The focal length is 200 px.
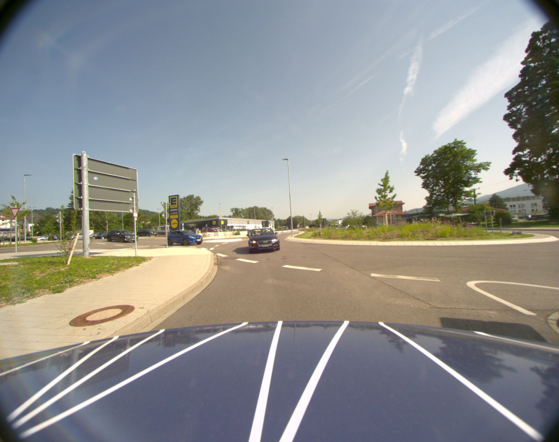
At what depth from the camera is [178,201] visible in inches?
1531

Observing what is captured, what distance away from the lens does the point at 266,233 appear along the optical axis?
42.0 ft

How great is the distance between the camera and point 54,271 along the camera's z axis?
6784 millimetres

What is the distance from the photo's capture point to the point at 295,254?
10.5m

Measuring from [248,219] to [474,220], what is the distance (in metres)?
43.6

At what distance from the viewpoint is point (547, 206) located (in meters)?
30.4

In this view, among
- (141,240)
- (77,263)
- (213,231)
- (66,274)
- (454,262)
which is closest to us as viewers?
(66,274)

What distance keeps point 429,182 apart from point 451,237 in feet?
108

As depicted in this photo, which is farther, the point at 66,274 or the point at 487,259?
the point at 487,259

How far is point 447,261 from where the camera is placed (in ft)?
23.8

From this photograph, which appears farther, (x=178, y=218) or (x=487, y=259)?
(x=178, y=218)

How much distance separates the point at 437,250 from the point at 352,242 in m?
4.38

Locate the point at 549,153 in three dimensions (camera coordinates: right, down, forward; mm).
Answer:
(34792, -8968, 25407)

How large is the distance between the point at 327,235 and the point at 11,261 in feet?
64.7

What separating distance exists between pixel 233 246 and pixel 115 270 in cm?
1091

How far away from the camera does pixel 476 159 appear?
121 feet

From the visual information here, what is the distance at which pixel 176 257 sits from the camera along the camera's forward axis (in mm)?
10969

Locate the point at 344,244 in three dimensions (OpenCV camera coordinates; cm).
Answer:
(403, 136, 1245)

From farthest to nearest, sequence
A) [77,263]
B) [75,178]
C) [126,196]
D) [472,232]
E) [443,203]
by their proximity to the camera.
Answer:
[443,203] → [472,232] → [126,196] → [75,178] → [77,263]

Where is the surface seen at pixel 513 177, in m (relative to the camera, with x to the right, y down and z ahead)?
(36.77, -7.21, 31.00)

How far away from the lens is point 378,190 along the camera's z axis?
20.4 meters

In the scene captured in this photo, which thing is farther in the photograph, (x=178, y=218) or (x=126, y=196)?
(x=178, y=218)

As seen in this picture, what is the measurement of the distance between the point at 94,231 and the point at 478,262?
84.2 metres
